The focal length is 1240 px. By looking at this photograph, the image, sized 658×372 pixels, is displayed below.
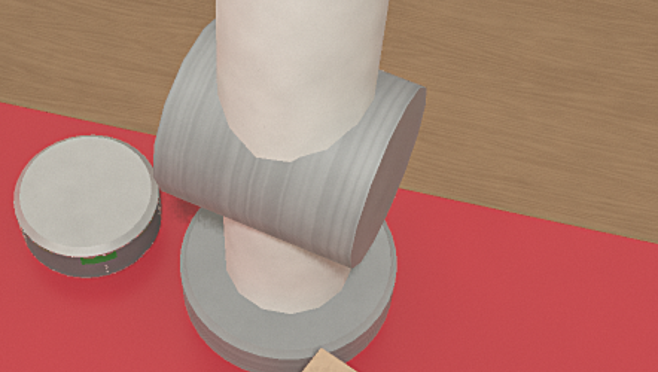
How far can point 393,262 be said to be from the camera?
72.7 centimetres

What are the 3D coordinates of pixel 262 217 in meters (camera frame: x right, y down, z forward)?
(-0.032, 0.015, 0.593)

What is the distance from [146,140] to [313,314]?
17.9 cm

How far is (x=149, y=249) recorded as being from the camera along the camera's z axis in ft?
2.500

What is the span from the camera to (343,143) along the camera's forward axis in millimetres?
567

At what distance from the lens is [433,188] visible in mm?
1894

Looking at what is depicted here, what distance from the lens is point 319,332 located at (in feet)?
2.294

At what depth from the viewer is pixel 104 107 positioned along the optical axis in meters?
1.946

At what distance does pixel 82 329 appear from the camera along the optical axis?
0.732 metres

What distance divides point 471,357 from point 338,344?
0.286ft

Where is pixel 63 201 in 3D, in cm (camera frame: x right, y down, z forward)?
(-15.7, 0.9, 73.7)

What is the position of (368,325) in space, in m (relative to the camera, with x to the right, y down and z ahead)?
(0.023, 0.079, 0.706)

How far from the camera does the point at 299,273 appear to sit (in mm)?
664

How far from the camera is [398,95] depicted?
581 millimetres
